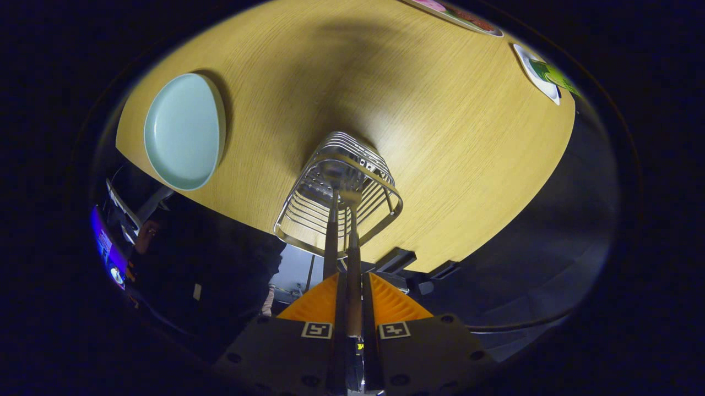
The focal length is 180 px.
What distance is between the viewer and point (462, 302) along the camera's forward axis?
53.0 cm

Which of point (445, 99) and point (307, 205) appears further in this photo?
point (307, 205)

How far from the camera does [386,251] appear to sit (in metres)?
0.33

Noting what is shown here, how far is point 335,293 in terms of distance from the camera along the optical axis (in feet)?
0.33

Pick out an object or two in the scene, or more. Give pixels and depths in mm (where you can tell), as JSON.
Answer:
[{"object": "wooden table", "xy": [451, 137], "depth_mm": 182}, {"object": "pale green plate", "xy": [184, 131]}, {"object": "wire cutlery holder", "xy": [391, 194]}]

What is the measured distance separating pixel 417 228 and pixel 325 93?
262 millimetres

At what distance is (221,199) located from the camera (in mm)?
246

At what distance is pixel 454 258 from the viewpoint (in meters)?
0.37

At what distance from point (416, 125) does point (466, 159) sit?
3.48 inches

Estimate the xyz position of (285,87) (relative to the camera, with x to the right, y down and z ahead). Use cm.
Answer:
(-7.6, -14.4, 14.2)

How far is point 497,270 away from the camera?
475 millimetres

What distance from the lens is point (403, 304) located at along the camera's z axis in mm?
87

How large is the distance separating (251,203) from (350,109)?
0.21 metres

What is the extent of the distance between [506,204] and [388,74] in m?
0.32

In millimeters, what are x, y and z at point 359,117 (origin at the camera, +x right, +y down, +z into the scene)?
(3, -107, 171)

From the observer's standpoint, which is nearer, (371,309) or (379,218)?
(371,309)

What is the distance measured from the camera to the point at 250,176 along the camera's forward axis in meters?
0.22

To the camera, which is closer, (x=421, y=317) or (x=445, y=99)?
(x=421, y=317)
